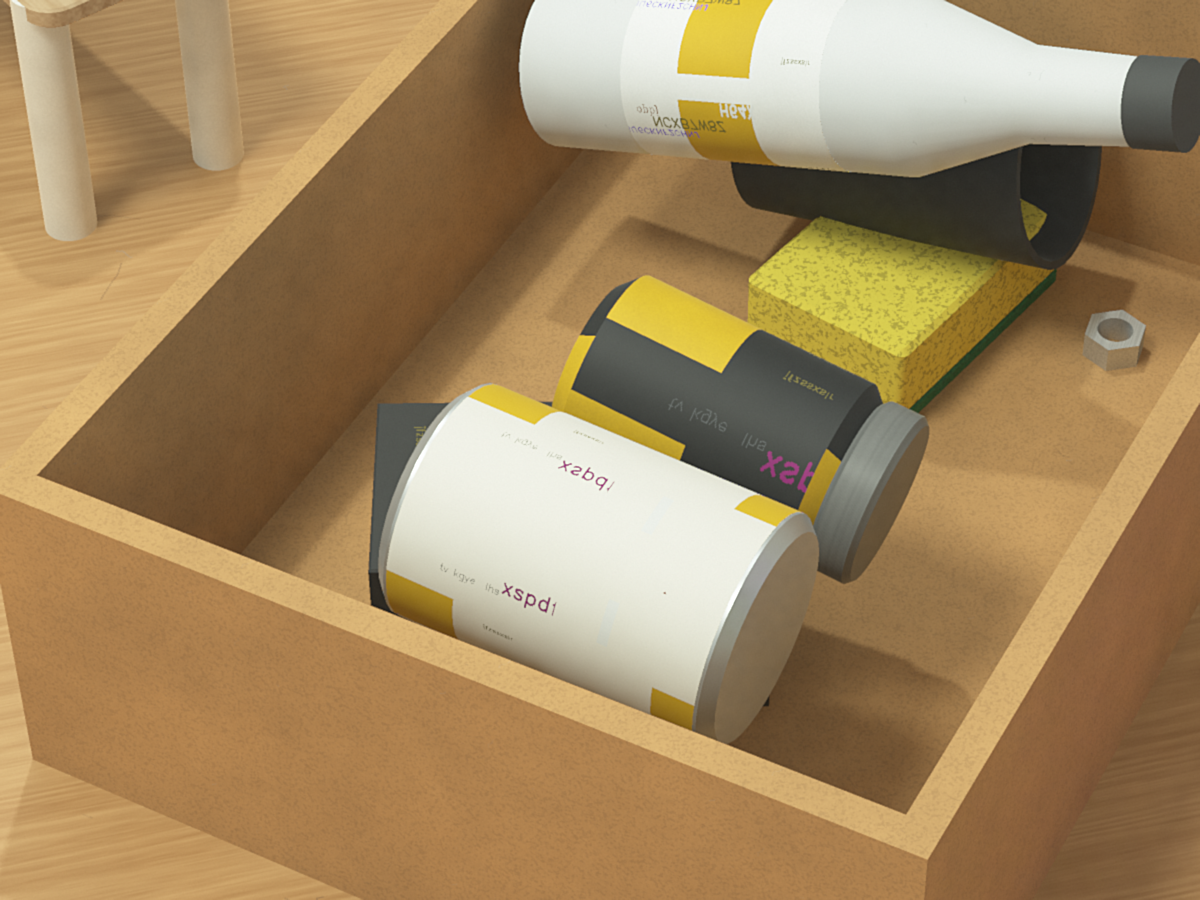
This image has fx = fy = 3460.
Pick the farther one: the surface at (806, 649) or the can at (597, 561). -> surface at (806, 649)
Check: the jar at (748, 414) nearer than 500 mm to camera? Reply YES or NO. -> NO
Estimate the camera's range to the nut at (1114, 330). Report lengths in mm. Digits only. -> 1217
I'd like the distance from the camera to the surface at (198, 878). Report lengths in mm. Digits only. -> 1051
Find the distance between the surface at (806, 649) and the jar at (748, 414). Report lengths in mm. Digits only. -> 114
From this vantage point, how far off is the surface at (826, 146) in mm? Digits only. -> 1135
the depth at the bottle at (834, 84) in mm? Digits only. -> 1122
